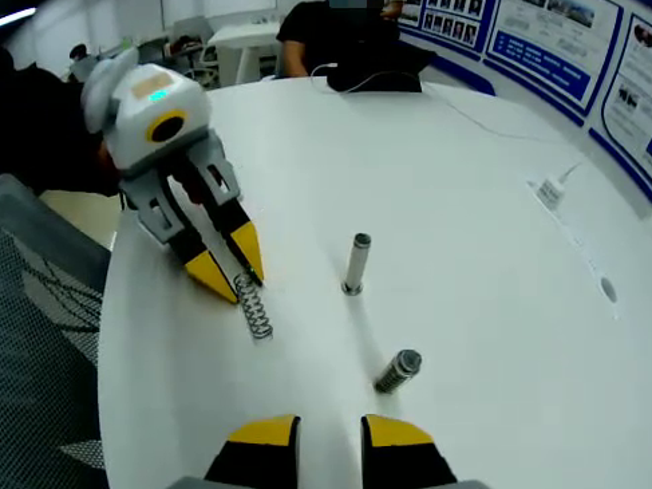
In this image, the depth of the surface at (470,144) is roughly 427 mm.
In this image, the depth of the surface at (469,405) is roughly 162 mm.
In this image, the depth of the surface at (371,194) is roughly 303 mm.
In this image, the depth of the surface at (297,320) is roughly 202 mm.
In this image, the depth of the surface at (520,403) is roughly 159 mm.
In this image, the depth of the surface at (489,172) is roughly 371 mm.
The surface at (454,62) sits 2259 mm from the camera.
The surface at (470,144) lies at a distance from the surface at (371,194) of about 267 mm.
